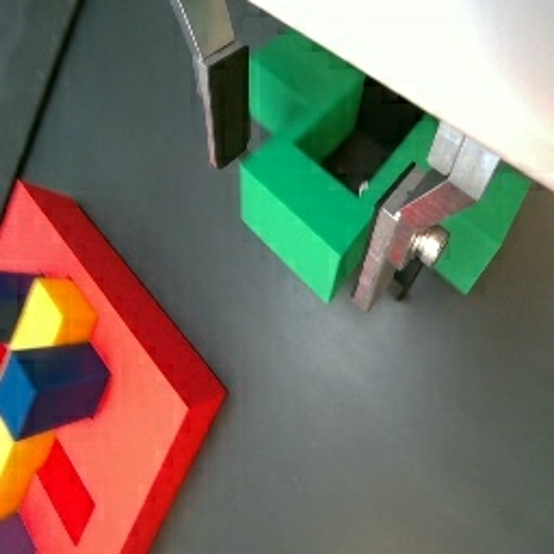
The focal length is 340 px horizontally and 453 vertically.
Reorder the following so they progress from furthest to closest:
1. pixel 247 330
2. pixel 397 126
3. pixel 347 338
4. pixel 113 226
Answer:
1. pixel 113 226
2. pixel 247 330
3. pixel 347 338
4. pixel 397 126

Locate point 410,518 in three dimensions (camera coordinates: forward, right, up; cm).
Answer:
(21.6, 9.0, -11.5)

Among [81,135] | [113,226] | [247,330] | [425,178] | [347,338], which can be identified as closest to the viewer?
[425,178]

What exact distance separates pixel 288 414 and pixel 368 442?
5.8 centimetres

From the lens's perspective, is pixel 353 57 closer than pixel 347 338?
Yes

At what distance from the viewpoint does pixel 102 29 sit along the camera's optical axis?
34.4 cm

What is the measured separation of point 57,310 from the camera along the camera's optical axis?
235 millimetres

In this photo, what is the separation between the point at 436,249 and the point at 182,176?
234 millimetres

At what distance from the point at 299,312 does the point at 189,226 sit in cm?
11.4

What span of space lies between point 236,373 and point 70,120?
10.88 inches

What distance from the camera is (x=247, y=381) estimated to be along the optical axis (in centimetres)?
26.5

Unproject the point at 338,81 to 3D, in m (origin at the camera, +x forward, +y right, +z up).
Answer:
(0.205, 0.041, 0.090)

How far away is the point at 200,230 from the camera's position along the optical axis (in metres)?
0.288

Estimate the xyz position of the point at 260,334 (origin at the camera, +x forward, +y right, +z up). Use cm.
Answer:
(26.2, -0.7, -3.2)

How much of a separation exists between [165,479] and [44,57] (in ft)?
1.142

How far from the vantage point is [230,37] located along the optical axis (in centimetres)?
15.0

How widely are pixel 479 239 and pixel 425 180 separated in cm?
7.4

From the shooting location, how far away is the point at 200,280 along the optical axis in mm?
286

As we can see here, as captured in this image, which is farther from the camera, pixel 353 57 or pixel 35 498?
pixel 35 498

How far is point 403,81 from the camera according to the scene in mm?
71

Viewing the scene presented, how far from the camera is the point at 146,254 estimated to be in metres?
0.310

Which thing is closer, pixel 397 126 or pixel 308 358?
pixel 397 126

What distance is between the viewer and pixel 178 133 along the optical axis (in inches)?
11.86
